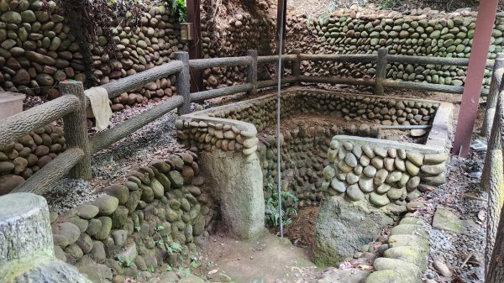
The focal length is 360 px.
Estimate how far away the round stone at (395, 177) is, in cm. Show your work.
Edges: (387, 177), (401, 177)
Physical size ≈ 13.4 cm
Size in the image = 401 − 387 = 14 px
Depth = focal length × physical size ÷ size in the image = 360 × 13.4 ÷ 14 = 344.6 cm
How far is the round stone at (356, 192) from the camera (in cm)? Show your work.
Edges: (349, 185), (359, 200)
Physical size ≈ 17.6 cm
Size in the image = √((359 − 349)² + (200 − 185)²) = 18 px
Depth = focal length × physical size ÷ size in the image = 360 × 17.6 ÷ 18 = 352.0 cm
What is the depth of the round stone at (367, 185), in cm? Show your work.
Edges: (358, 184), (373, 184)
Physical size ≈ 14.7 cm
Size in the image = 373 − 358 = 15 px
Depth = focal length × physical size ÷ size in the image = 360 × 14.7 ÷ 15 = 352.8 cm
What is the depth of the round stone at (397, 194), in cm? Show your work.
Edges: (386, 194), (406, 193)
Physical size ≈ 19.0 cm
Size in the image = √((406 − 386)² + (194 − 193)²) = 20 px
Depth = focal length × physical size ÷ size in the image = 360 × 19.0 ÷ 20 = 342.0 cm
